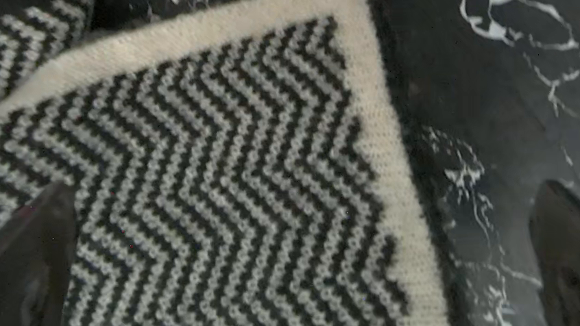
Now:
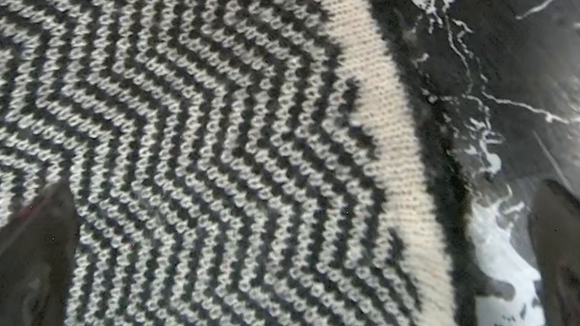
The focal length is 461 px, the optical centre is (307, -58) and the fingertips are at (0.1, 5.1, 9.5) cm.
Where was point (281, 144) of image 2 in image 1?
[322, 287]
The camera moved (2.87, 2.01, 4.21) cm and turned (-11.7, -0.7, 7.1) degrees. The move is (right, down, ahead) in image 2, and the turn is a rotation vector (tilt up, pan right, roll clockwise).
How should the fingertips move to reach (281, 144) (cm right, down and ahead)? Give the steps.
Same point in image 1: (322, 287)
Lens distortion: small
Corrected for the turn = (322, 287) rotated by (11.7, 0.7, -7.1) degrees = (358, 154)
Disparity in x = 358 − 281 = 77 px
Pixels from centre = 358 − 307 = 51 px
Depth = (focal length × move right − pixels from centre × move ahead) ÷ disparity = (461 × 2.87 − 51 × 4.21) ÷ 77 = (1323.07 − 214.71) ÷ 77 = 1108.36 ÷ 77 = 14.4 cm
Right of the camera ≈ -0.8 cm
Down from the camera ≈ 5.8 cm
From the fingertips = (right, down, depth) − fingertips = (-0.8, 5.8, 14.4) − (0.1, 5.1, 9.5) = (-0.9, 0.7, 4.9) cm
Between the fingers? no
